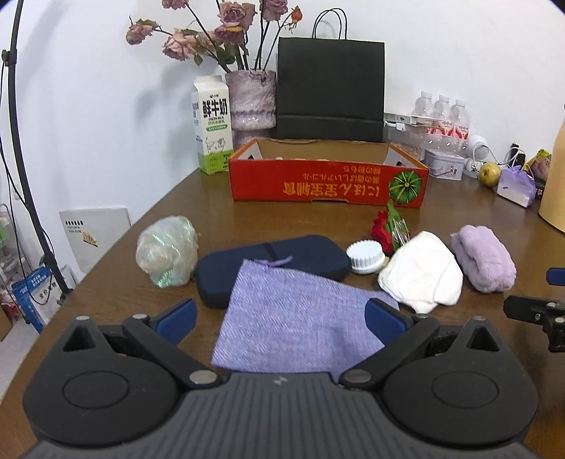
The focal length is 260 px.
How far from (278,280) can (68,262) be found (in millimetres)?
1329

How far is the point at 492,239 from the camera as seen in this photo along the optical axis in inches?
9.16

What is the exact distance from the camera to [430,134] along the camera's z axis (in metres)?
0.613

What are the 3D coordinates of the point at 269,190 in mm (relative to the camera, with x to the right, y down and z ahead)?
(-19, -73, 420)

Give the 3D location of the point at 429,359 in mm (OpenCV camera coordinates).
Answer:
(42, 35, 61)

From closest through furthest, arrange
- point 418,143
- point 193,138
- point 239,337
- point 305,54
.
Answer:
point 239,337 < point 305,54 < point 418,143 < point 193,138

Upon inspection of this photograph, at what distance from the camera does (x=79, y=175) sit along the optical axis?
2.574ft

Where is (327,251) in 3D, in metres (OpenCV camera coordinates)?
(0.044, 0.016, 0.254)

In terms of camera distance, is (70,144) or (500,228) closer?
(500,228)

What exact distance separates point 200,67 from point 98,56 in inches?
16.07

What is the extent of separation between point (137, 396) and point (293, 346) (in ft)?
0.481

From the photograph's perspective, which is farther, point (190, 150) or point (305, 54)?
point (190, 150)

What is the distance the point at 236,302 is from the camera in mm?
196

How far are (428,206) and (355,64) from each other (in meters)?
0.363

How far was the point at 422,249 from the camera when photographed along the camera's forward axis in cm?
24.3

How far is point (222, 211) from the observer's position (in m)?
0.405

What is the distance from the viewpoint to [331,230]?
1.131 ft

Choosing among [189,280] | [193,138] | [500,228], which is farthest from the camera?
[193,138]

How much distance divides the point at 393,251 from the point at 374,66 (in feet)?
1.553

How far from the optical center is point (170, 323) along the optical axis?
0.105m

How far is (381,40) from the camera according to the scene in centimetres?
54.3

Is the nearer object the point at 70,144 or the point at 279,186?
the point at 279,186

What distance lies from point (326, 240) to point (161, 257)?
0.165 meters
